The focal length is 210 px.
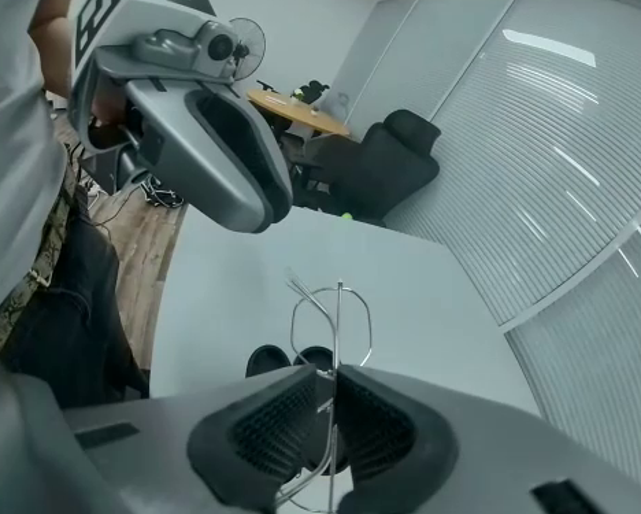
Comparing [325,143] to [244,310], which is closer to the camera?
[244,310]

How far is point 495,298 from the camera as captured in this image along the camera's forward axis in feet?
2.132

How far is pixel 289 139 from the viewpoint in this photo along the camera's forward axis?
2694 millimetres

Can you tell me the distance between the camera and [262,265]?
373 millimetres

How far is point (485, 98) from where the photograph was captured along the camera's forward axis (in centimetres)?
66.6

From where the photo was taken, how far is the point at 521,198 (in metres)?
0.576

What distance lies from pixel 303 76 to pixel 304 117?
1447mm

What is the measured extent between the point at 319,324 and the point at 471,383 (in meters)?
0.407

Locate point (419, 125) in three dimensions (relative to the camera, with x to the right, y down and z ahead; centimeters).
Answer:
(50.2, -67.9, 89.0)

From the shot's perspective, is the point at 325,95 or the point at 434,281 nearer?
the point at 434,281

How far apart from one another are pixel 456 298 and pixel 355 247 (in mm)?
394

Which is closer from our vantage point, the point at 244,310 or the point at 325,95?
the point at 244,310

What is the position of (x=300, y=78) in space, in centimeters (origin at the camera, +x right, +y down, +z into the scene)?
(-27.8, -226.1, 215.5)

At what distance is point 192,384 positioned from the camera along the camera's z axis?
208mm

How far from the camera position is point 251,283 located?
13.37 inches

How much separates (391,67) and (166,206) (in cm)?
195.7

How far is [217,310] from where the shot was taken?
285mm
